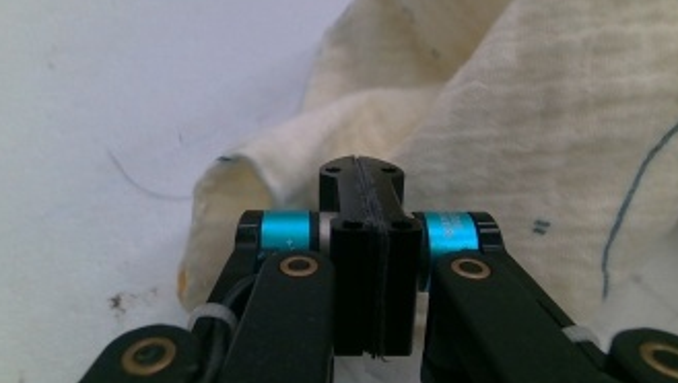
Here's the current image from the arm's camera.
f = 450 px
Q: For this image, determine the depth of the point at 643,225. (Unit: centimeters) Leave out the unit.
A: 10.2
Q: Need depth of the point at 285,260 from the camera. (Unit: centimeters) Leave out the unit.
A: 7.4
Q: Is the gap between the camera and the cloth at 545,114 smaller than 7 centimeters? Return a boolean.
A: False
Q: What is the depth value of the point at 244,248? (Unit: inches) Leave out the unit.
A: 3.3
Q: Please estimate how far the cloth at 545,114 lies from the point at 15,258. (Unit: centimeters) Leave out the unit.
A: 14.4
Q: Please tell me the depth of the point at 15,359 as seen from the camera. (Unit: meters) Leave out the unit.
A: 0.108
